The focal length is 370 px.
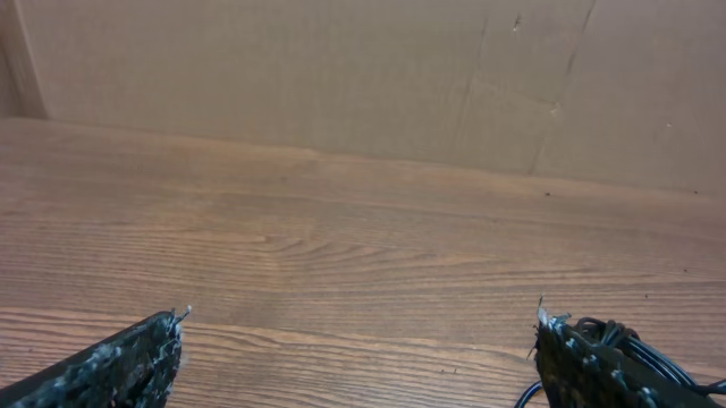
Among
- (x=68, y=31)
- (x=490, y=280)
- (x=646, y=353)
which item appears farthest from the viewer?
(x=68, y=31)

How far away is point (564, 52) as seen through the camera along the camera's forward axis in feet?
1.792

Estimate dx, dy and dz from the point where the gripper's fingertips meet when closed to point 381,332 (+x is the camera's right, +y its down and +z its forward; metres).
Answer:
(0.015, 0.073, 0.210)

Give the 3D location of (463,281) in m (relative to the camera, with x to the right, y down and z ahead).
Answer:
(0.100, 0.078, 0.372)

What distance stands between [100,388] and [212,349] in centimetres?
23.1

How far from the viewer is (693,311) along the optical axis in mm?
374

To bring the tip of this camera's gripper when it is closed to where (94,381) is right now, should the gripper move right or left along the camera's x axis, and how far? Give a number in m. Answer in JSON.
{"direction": "left", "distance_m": 0.047}

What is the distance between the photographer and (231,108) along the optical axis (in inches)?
23.28

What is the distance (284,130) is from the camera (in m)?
0.608

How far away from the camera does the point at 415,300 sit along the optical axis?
341mm

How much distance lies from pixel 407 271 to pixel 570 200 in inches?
13.34

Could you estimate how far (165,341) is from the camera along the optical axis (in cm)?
8.7

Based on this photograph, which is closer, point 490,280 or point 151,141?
point 490,280

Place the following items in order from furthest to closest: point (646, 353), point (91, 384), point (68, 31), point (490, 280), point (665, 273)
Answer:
1. point (68, 31)
2. point (665, 273)
3. point (490, 280)
4. point (646, 353)
5. point (91, 384)

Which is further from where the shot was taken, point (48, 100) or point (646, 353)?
point (48, 100)

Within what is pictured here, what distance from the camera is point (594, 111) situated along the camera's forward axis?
588 mm

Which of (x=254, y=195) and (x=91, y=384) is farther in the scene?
(x=254, y=195)

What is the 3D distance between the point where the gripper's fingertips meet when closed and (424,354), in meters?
0.220

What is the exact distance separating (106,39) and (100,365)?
0.645 metres

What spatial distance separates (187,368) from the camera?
259 millimetres

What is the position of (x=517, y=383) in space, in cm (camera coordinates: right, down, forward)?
(11.7, 13.6, 27.8)

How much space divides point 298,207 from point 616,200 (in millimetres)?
500

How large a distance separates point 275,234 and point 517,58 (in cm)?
43.9

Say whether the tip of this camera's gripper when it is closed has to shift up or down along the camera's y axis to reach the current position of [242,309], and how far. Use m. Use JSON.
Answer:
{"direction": "down", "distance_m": 0.055}

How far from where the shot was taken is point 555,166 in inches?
24.98

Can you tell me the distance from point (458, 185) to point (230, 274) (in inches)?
14.15

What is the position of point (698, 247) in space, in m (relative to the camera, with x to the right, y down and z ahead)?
(0.445, 0.057, 0.486)
